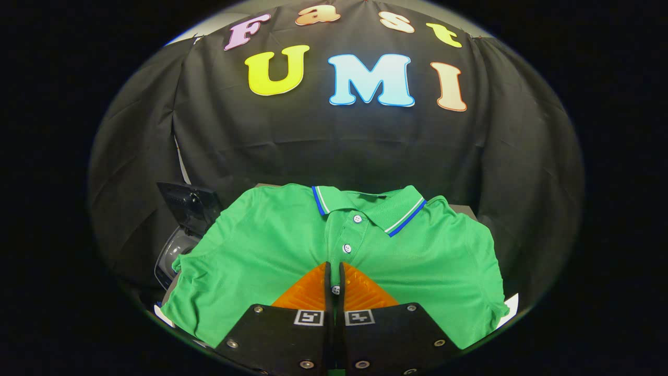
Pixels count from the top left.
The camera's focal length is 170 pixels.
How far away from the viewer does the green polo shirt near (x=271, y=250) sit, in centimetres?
It's 16 centimetres away.
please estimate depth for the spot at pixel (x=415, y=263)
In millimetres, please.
About 142 millimetres from the camera.
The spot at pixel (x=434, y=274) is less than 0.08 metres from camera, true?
no
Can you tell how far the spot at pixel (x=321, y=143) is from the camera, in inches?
Roughly 29 inches from the viewpoint.
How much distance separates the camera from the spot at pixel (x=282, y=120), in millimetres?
Approximately 673 millimetres.
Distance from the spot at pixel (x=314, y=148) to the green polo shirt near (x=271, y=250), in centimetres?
About 66 centimetres apart.
